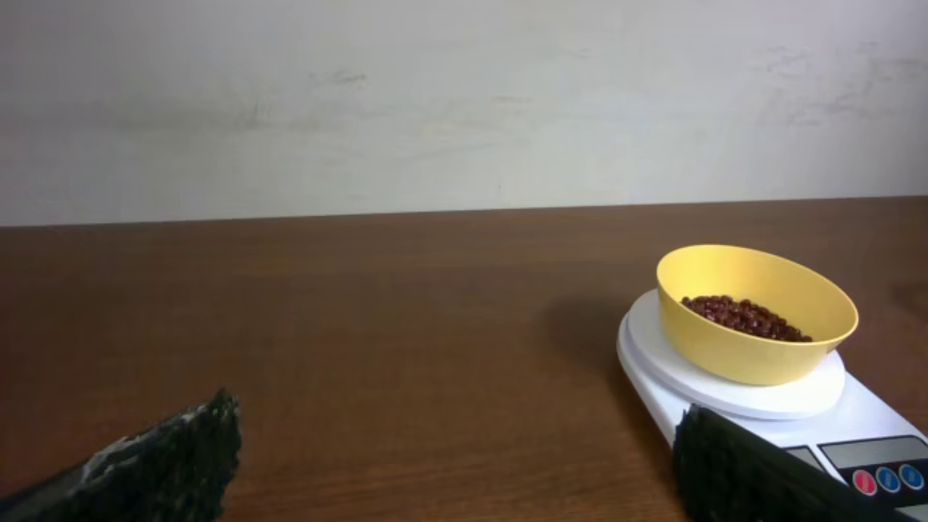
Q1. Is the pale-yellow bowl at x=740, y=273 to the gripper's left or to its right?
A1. right

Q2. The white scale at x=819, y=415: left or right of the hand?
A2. right

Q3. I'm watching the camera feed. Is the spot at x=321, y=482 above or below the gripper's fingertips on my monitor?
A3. below

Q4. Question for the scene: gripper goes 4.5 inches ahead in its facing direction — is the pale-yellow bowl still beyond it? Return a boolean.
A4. true

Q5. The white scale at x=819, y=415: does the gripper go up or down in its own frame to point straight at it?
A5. down

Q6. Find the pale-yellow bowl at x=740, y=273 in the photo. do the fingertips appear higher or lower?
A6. lower

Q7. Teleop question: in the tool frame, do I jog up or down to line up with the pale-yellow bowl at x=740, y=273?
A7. down

